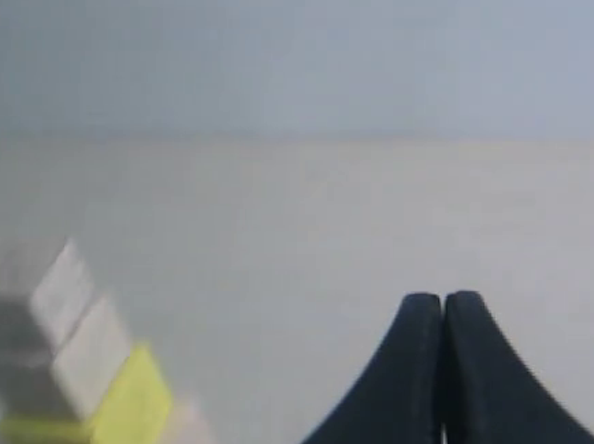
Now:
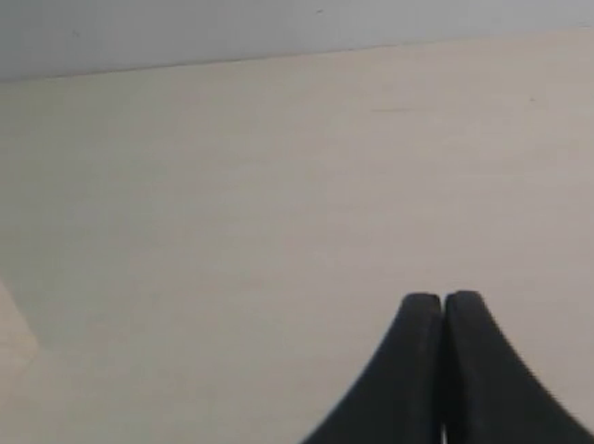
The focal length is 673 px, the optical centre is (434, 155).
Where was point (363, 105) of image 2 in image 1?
[480, 214]
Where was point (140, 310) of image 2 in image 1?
[307, 421]
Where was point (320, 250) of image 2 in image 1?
hidden
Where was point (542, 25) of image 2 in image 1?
out of view
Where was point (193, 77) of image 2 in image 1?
[331, 157]
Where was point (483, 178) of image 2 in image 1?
[585, 319]
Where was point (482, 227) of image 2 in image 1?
[582, 377]
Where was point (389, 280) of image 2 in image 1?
hidden
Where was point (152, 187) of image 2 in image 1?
[306, 287]
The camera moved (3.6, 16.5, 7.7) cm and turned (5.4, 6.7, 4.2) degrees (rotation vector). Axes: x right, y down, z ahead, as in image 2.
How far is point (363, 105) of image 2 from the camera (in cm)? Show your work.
In image 1: (480, 214)
Lens distortion: small
Without the rotation = (480, 214) rotated by (-5.4, -6.7, -4.2) degrees = (408, 278)
Parallax in y = 278 - 105 = 173 px
Pixels from centre = 278 - 155 = 123 px
Depth = (focal length * move down - pixels from centre * move ahead) / parallax = (673 * 16.5 - 123 * 7.7) / 173 = (11104.5 - 947.1) / 173 = 10157.4 / 173 = 58.7 cm
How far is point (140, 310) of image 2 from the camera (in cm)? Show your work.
In image 1: (307, 421)
Lens distortion: small
Without the rotation = (307, 421) rotated by (-5.4, -6.7, -4.2) degrees = (240, 519)
Parallax in y = 519 - 310 = 209 px
Pixels from centre = 519 - 155 = 364 px
Depth = (focal length * move down - pixels from centre * move ahead) / parallax = (673 * 16.5 - 364 * 7.7) / 209 = (11104.5 - 2802.8) / 209 = 8301.7 / 209 = 39.7 cm
